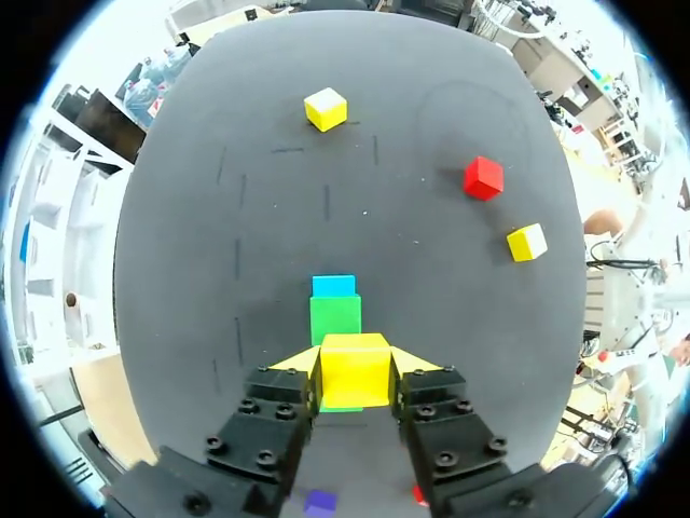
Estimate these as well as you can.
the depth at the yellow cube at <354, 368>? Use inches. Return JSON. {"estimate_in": 3.6}
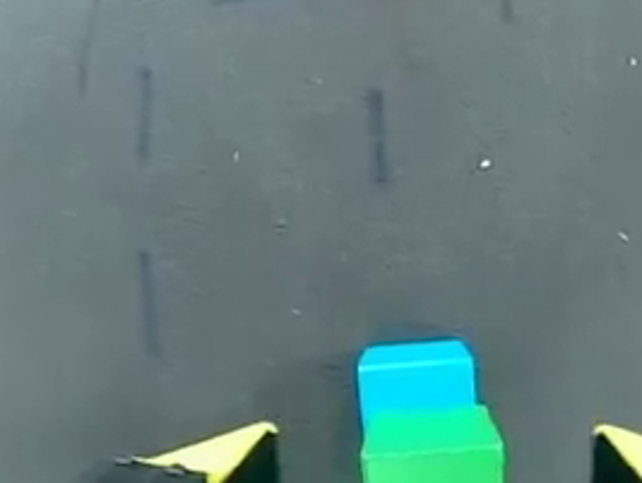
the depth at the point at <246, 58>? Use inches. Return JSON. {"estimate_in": 6.6}
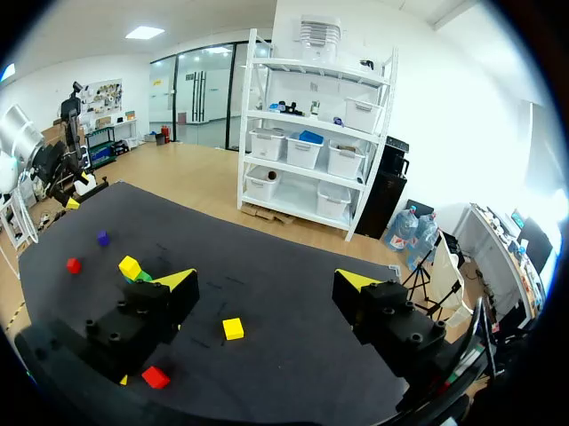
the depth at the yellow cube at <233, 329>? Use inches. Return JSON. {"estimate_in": 10.2}
